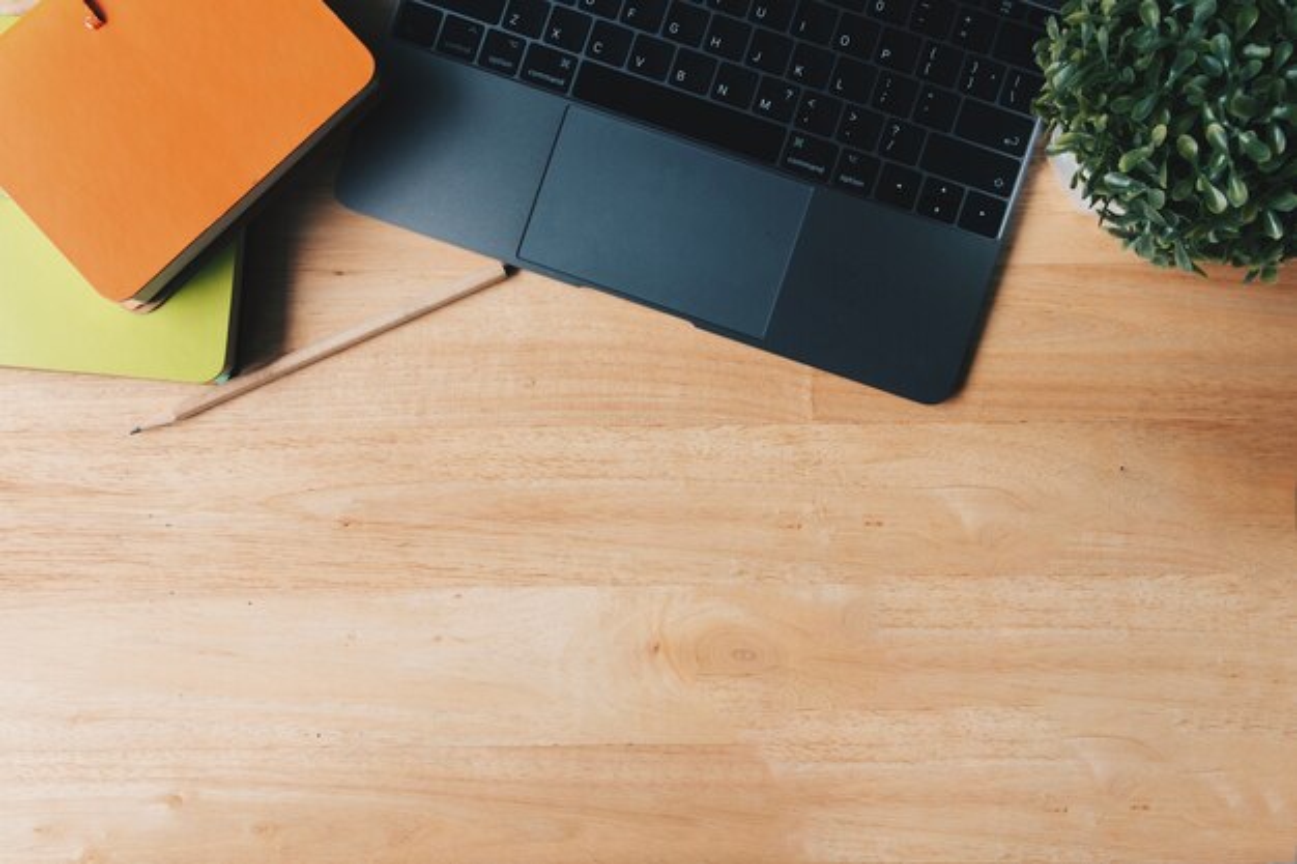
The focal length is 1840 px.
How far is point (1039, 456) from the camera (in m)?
0.796
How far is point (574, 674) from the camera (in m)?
0.791
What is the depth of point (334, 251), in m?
0.805
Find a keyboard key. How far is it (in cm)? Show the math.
Location: (678, 112)
Opposite edges: (577, 77), (782, 148)
Apparent span = √((782 - 577)² + (148 - 77)²) = 217 px
Actual span ≈ 9.3 cm
Distance from the camera = focal length · actual span / apparent span = 1840 · 9.3 / 217 = 78.9 cm
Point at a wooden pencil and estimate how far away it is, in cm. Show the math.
Location: (322, 351)
Opposite edges: (131, 434), (508, 272)
Apparent span = √((508 - 131)² + (434 - 272)²) = 410 px
Actual span ≈ 17.8 cm
Distance from the camera = focal length · actual span / apparent span = 1840 · 17.8 / 410 = 79.9 cm
